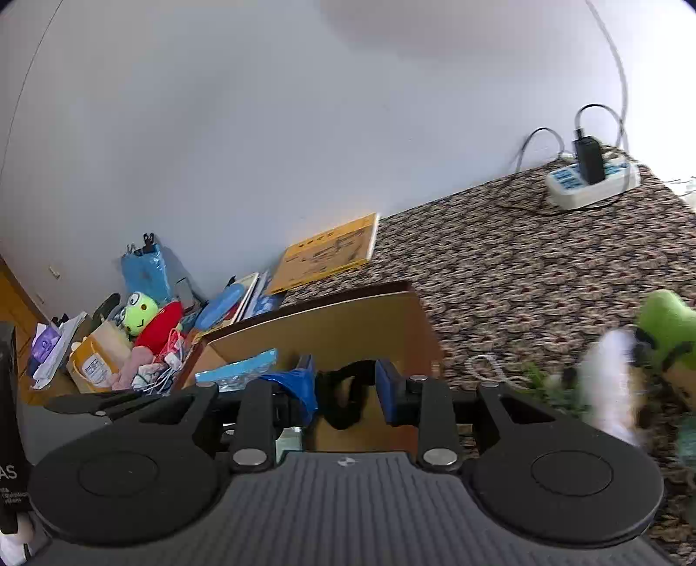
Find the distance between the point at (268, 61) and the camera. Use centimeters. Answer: About 54.9 centimeters.
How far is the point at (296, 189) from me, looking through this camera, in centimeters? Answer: Around 73.2 centimeters.
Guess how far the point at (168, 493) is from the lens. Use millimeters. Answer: 41 millimeters from the camera.
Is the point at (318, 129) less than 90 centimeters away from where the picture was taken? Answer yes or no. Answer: Yes.
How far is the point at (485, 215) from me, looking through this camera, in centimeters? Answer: 53.9 centimeters from the camera.
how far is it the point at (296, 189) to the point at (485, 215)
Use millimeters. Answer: About 426 millimeters.
